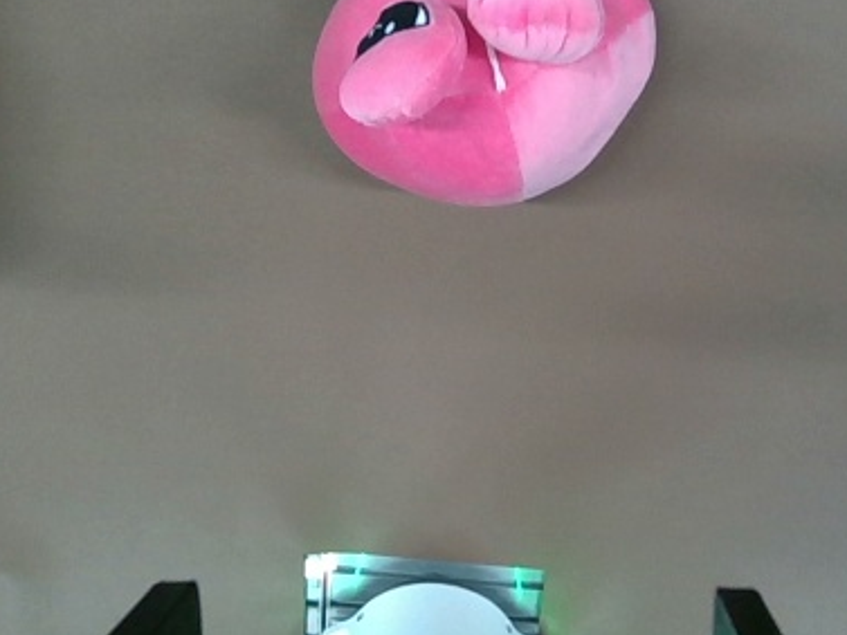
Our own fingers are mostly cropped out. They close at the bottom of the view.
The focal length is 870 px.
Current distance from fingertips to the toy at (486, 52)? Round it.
0.27 metres

